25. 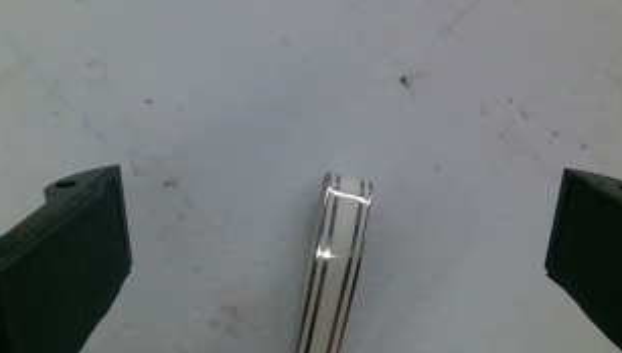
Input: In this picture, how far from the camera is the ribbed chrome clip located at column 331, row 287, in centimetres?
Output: 17cm
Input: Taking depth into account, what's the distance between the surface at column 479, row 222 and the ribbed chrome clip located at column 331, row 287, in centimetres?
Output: 7cm
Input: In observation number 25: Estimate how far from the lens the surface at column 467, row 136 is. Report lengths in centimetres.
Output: 20cm
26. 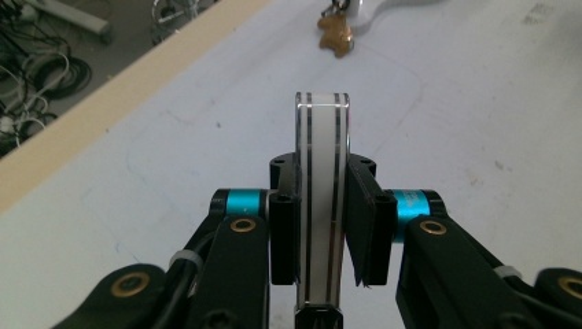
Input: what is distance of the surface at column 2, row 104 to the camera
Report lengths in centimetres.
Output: 111cm
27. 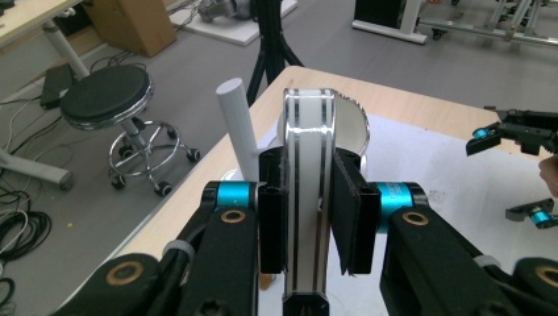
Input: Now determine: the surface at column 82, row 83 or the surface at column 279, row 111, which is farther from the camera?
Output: the surface at column 82, row 83
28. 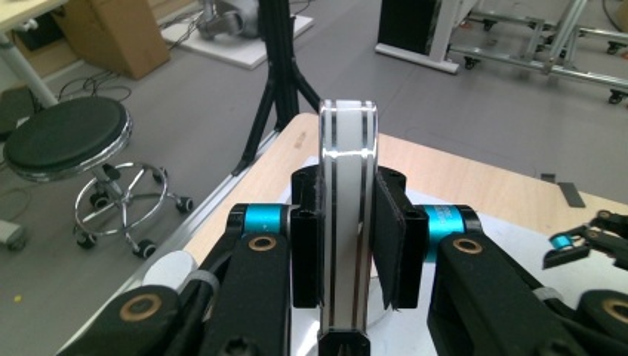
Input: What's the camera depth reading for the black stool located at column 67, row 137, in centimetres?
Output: 86cm
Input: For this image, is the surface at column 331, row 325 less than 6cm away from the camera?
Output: nope
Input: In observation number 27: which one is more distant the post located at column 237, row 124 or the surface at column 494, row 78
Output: the surface at column 494, row 78
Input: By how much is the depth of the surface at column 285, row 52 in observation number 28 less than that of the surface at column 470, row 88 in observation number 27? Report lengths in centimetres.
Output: 29cm
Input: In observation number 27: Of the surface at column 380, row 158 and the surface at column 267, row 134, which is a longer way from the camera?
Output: the surface at column 267, row 134
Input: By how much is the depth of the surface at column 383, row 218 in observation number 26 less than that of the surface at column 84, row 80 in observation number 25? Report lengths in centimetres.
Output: 11cm
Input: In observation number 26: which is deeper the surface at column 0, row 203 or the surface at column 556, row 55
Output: the surface at column 556, row 55
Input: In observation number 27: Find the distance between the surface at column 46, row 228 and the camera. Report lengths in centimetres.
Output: 117cm
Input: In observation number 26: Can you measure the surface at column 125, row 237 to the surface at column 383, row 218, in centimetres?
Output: 27cm
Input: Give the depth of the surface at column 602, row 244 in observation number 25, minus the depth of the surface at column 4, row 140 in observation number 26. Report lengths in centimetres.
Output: -96cm
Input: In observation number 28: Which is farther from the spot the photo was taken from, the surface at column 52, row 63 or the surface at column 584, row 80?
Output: the surface at column 52, row 63
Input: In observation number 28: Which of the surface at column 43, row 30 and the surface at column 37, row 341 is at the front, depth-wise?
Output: the surface at column 37, row 341
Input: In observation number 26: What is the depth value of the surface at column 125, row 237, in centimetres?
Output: 27cm
